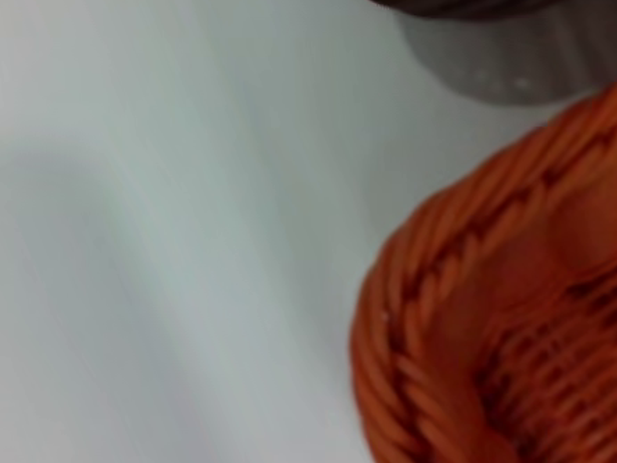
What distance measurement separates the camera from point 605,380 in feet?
0.72

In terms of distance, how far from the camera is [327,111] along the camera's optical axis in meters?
0.24

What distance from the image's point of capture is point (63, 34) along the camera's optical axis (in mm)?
252

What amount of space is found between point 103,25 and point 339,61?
0.07 metres

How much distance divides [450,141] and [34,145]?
0.12 metres

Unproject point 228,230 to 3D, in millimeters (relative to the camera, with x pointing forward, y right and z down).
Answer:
(250, -24, 0)

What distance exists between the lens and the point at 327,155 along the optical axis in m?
0.24

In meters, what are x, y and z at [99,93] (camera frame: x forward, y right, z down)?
(0.251, -0.063, -0.041)

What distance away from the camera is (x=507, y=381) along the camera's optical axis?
0.733 ft

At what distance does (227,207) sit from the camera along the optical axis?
0.818 feet

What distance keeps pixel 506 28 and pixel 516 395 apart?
100 millimetres

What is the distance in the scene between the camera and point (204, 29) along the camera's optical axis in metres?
0.25

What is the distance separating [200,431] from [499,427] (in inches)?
3.48

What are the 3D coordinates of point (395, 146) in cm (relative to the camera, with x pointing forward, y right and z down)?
(24.2, 2.5, -2.4)

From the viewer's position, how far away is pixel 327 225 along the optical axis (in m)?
0.25

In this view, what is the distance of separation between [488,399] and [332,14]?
11.6cm

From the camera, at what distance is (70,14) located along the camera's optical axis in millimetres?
251

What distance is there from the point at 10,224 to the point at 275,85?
0.09m
